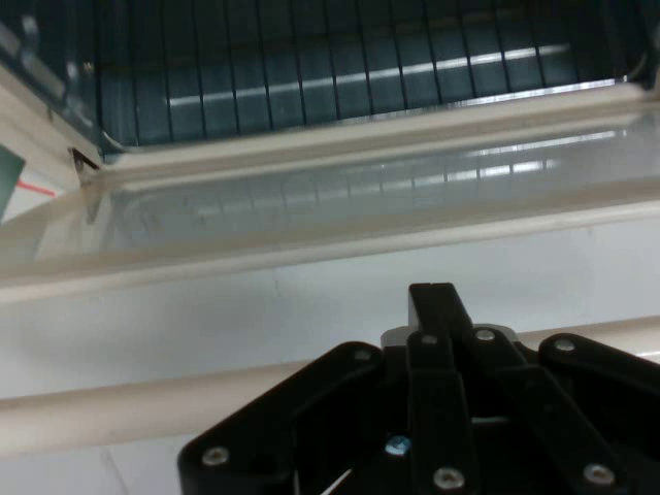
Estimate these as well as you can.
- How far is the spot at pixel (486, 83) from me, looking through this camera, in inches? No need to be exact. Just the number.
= 18
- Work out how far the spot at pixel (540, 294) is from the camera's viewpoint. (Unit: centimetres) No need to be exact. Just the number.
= 43
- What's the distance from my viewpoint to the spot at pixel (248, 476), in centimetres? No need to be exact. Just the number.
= 10
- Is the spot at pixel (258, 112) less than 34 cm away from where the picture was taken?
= no
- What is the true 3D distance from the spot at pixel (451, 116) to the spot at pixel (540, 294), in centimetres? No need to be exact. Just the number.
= 14
